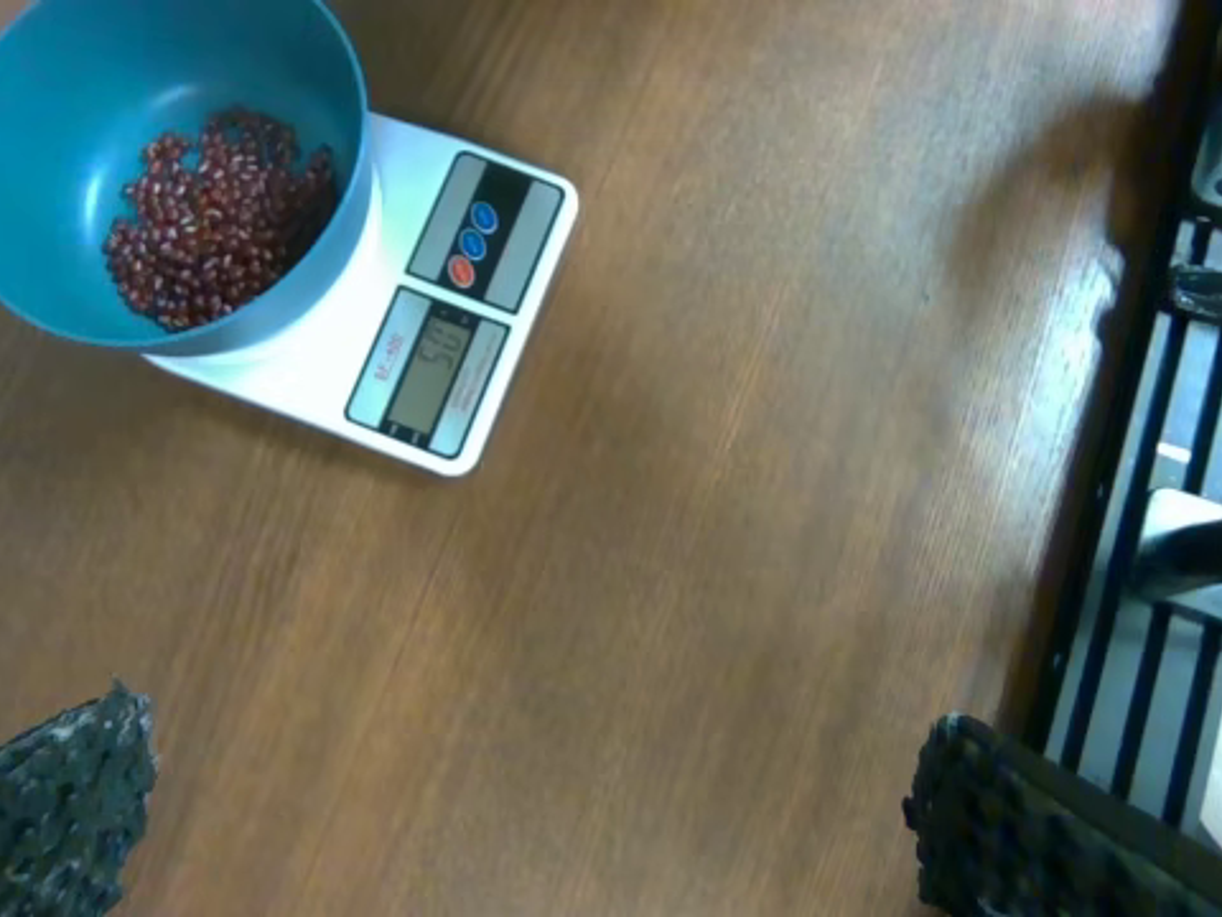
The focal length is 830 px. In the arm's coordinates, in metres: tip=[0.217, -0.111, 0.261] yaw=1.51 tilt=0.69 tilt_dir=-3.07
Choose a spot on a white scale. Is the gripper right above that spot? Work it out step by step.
White scale: pixel (388, 368)
Going straight down, the gripper lands at: (607, 678)
Offset right in the image ~ -0.097 m
Offset up in the image ~ 0.135 m
Image right, in the arm's axes = (cos(yaw), sin(yaw)) = (cos(1.51), sin(1.51)) = (0.061, 0.998)
Image up, in the arm's axes = (-sin(yaw), cos(yaw)) = (-0.998, 0.061)
Move = offset right * image right + offset up * image up = -0.097 * (0.061, 0.998) + 0.135 * (-0.998, 0.061) = (-0.141, -0.089) m
New position = tip + move = (0.217, -0.111) + (-0.141, -0.089) = (0.076, -0.200) m
Length of the move = sqrt((-0.141)**2 + (-0.089)**2) = 0.167 m
Lined up (within 0.02 m)? 0.167 >= 0.02, so no
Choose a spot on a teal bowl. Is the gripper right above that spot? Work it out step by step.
Teal bowl: pixel (105, 72)
Going straight down, the gripper lands at: (607, 678)
Offset right in the image ~ -0.217 m
Offset up in the image ~ 0.257 m
Image right, in the arm's axes = (cos(yaw), sin(yaw)) = (cos(1.51), sin(1.51)) = (0.061, 0.998)
Image up, in the arm's axes = (-sin(yaw), cos(yaw)) = (-0.998, 0.061)
Move = offset right * image right + offset up * image up = -0.217 * (0.061, 0.998) + 0.257 * (-0.998, 0.061) = (-0.270, -0.201) m
New position = tip + move = (0.217, -0.111) + (-0.270, -0.201) = (-0.053, -0.312) m
Length of the move = sqrt((-0.270)**2 + (-0.201)**2) = 0.337 m
Lined up (within 0.02 m)? 0.337 >= 0.02, so no
